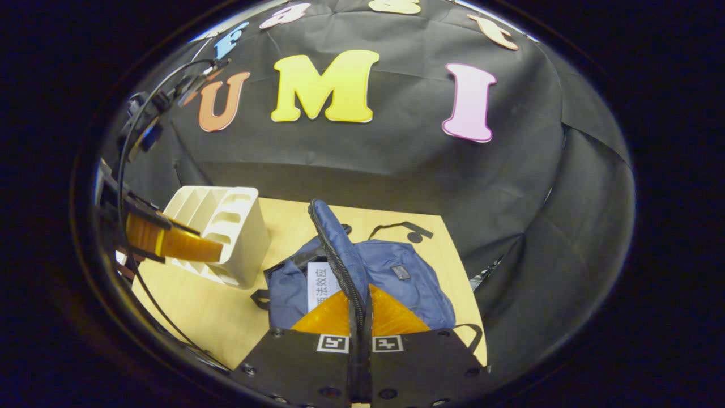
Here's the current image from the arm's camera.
The spot at pixel <222, 168> or the spot at pixel <456, 117>, farther from camera?
the spot at pixel <222, 168>
What's the distance from my viewpoint to the spot at pixel <497, 245>?
approx. 70.8 cm
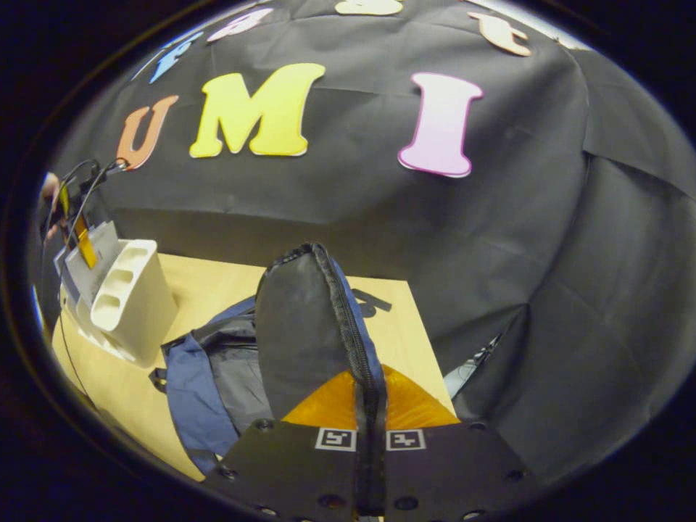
The spot at pixel <532, 262> or the spot at pixel <499, 177>, farther from camera?
the spot at pixel <532, 262>
What's the distance from my viewpoint to the spot at pixel <495, 156>?
approx. 42.5 cm
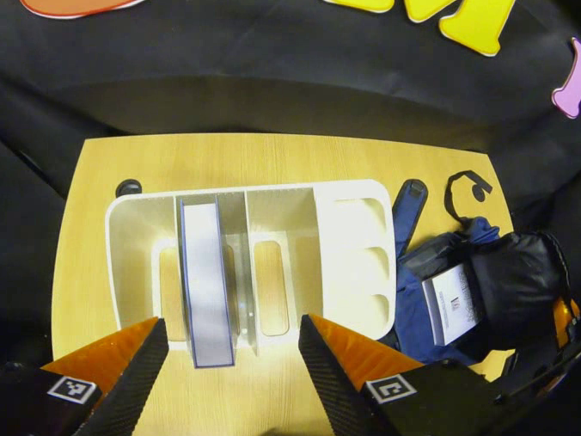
The spot at pixel <85, 296> or the spot at pixel <140, 398>, farther from camera?
the spot at pixel <85, 296>
What's the distance from my viewpoint to the spot at pixel <230, 84>?
approx. 37.8 cm
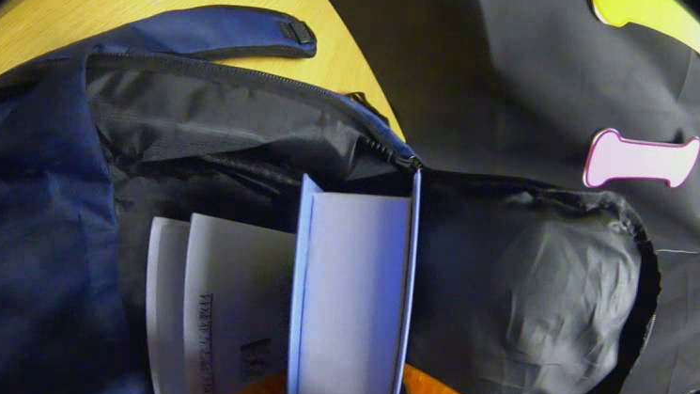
The spot at pixel <561, 79> or the spot at pixel <155, 89>, farther from camera?
the spot at pixel <561, 79>
What's the distance from my viewpoint to the spot at pixel <398, 127>?
approx. 58.5 cm
